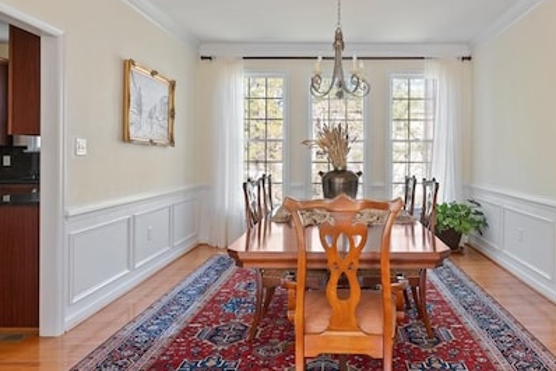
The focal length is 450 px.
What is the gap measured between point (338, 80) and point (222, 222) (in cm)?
303

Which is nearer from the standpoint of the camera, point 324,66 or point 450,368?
point 450,368

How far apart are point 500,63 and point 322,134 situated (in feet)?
8.47

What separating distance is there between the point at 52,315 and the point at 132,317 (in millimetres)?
520

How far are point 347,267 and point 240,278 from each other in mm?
2761

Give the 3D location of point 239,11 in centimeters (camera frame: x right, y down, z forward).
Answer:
(-37, -177, 461)

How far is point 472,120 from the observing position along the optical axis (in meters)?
5.61

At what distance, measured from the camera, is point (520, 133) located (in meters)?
4.14

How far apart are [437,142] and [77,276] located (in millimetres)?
4276

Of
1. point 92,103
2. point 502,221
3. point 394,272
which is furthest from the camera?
point 502,221

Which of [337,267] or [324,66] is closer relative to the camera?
[337,267]

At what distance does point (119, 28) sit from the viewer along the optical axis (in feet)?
13.4

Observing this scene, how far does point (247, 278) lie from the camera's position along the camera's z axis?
452cm

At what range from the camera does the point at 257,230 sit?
2.93 meters

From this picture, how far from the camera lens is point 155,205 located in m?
4.90

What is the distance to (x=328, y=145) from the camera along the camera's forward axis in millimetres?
3277

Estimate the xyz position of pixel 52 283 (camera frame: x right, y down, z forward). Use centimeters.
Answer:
(-148, 65, 330)

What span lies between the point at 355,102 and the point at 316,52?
832 millimetres

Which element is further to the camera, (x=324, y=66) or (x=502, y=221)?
(x=324, y=66)

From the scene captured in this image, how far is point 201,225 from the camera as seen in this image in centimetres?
628

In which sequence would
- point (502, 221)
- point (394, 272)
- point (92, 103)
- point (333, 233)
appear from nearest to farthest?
point (333, 233), point (394, 272), point (92, 103), point (502, 221)

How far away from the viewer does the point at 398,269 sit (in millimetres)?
2248

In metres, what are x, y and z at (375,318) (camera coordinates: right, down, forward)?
(0.44, 0.60, 2.03)
